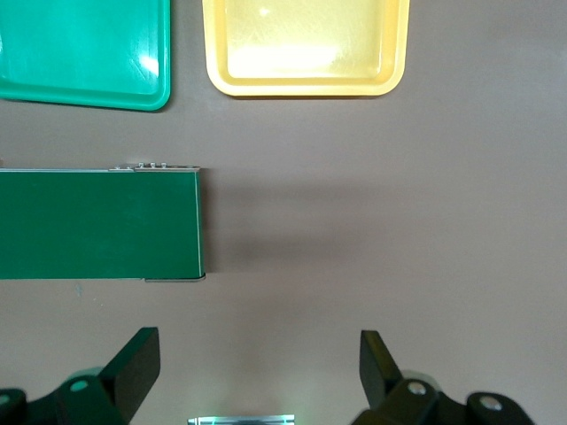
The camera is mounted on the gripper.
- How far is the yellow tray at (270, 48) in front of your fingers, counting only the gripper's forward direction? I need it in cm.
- 34 centimeters
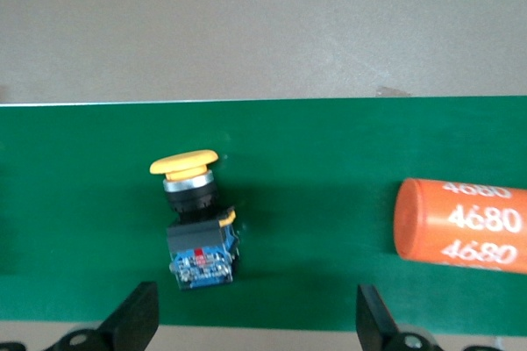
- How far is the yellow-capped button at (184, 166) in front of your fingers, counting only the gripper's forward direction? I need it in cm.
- 3 centimeters
